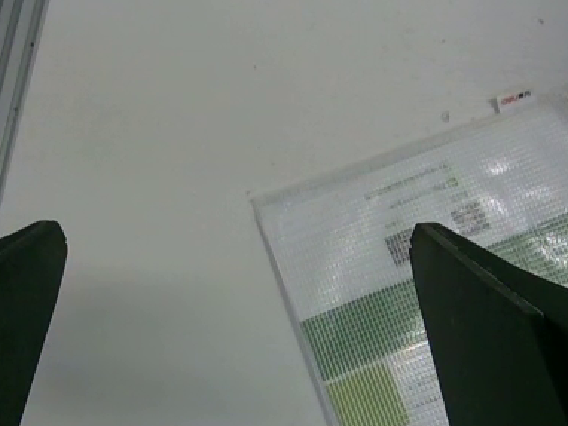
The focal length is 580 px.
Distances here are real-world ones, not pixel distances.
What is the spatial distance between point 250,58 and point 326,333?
196 mm

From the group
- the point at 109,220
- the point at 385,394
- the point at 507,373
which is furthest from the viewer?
the point at 109,220

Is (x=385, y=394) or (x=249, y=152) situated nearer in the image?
(x=385, y=394)

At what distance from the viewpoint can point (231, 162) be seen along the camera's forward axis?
1.295ft

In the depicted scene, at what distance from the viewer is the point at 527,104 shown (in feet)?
1.270

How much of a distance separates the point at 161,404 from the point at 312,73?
0.241 metres

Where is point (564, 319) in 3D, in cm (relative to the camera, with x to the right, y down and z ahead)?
(4.0, 1.5, 8.5)

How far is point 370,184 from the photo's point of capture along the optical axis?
384mm

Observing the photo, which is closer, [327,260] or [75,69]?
[327,260]

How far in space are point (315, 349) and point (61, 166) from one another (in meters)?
0.216

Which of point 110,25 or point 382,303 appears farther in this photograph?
point 110,25

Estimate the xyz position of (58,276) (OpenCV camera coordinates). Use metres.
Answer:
(-0.058, 0.016, 0.148)

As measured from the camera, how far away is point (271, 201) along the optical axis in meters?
0.387

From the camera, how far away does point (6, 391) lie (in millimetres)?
118

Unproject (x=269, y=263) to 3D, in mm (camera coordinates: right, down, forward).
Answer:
(-9, 32, 378)

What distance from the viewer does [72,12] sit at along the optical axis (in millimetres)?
430

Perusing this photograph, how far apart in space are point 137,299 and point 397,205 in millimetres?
180

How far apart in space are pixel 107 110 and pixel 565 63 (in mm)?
319

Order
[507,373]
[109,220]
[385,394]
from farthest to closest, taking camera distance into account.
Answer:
[109,220] → [385,394] → [507,373]

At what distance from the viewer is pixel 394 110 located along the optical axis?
39.3cm

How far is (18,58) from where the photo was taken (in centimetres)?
44.2

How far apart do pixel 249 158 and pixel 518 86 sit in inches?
7.37

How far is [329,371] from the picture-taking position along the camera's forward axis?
1.185 ft
